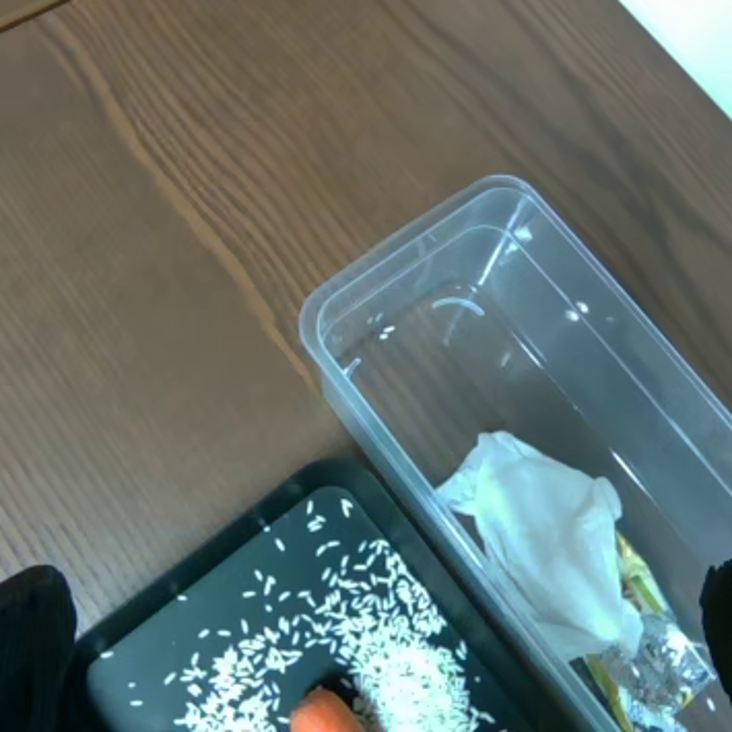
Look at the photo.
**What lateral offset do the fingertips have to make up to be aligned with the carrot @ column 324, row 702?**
3.0 cm left

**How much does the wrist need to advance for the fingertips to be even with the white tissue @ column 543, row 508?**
21.7 cm

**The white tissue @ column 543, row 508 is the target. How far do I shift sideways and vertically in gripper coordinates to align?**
8.3 cm right, then 15.6 cm down

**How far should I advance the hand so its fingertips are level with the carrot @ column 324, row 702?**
14.0 cm

